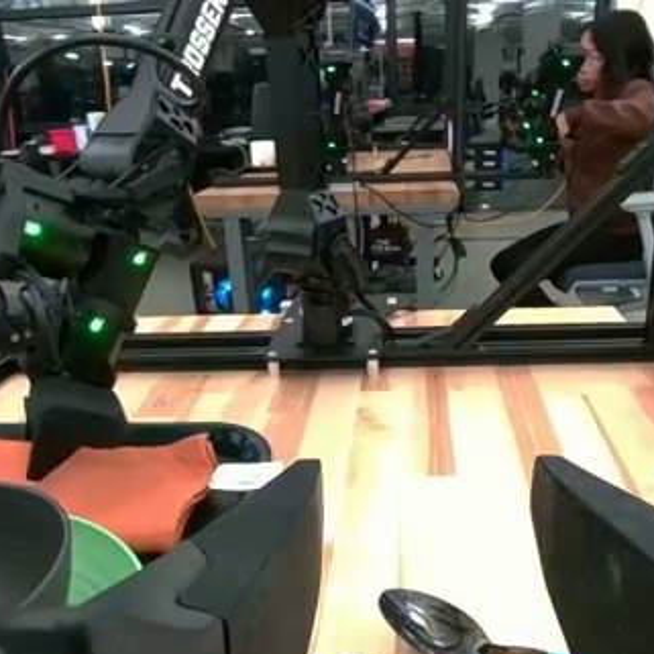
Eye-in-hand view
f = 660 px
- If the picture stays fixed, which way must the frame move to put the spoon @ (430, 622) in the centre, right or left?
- Right.
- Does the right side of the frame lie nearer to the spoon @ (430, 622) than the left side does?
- Yes.
